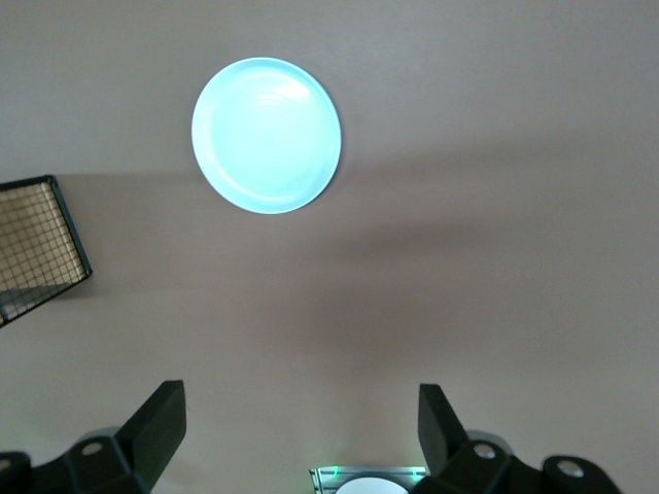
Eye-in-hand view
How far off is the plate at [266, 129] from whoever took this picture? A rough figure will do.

About 50 cm

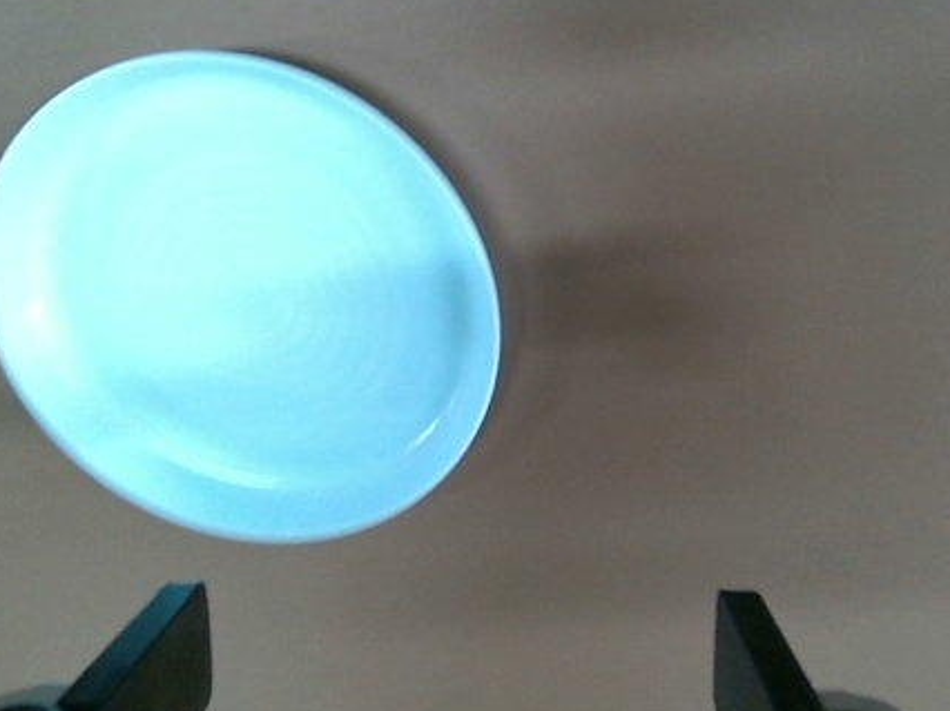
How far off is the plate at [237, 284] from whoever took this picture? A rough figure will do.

About 31 cm

